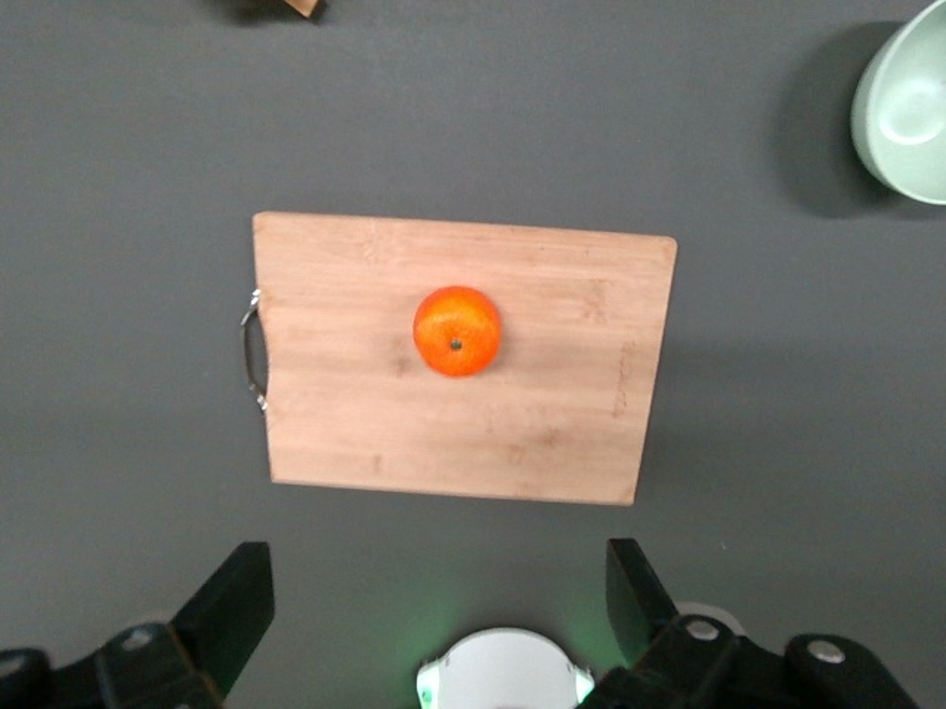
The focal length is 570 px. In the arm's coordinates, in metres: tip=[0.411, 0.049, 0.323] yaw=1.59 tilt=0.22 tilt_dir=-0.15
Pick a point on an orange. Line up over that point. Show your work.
Orange: pixel (458, 328)
Where the gripper would land: (475, 337)
Gap right in the picture ≈ -0.013 m
Gap up in the picture ≈ 0.006 m
Picture right, in the arm's axes = (cos(yaw), sin(yaw)) = (cos(1.59), sin(1.59)) = (-0.019, 1.000)
Picture up, in the arm's axes = (-sin(yaw), cos(yaw)) = (-1.000, -0.019)
Move = gap right × picture right + gap up × picture up = -0.013 × (-0.019, 1.000) + 0.006 × (-1.000, -0.019) = (-0.006, -0.013) m
Target = tip + move = (0.411, 0.049) + (-0.006, -0.013) = (0.405, 0.036) m
Length of the move = √((-0.006)² + (-0.013)²) = 0.014 m
Lined up already (within 0.02 m)? 0.014 < 0.02, so yes
